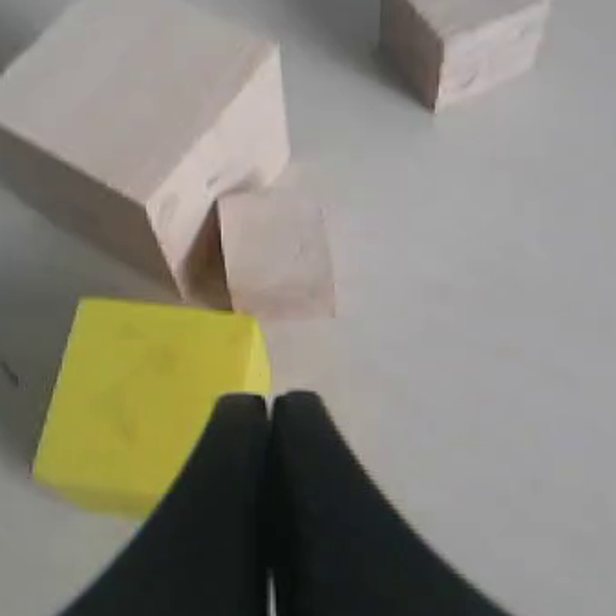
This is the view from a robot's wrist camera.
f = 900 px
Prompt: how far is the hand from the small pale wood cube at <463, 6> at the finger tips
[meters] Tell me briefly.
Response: Measured from the fingertips, the small pale wood cube at <463, 6> is 0.28 m away.

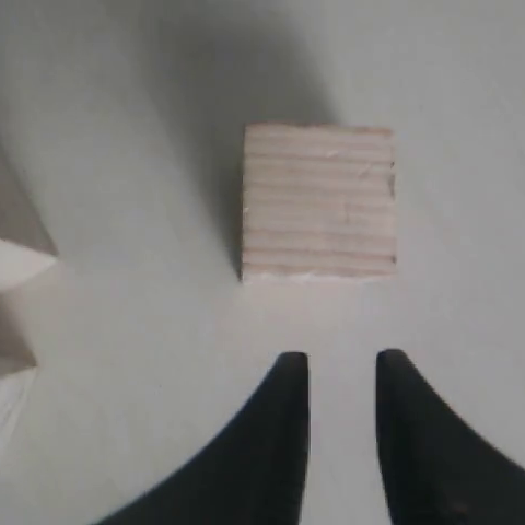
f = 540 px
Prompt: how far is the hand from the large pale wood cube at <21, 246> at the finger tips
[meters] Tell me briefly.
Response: Measured from the fingertips, the large pale wood cube at <21, 246> is 0.11 m away.

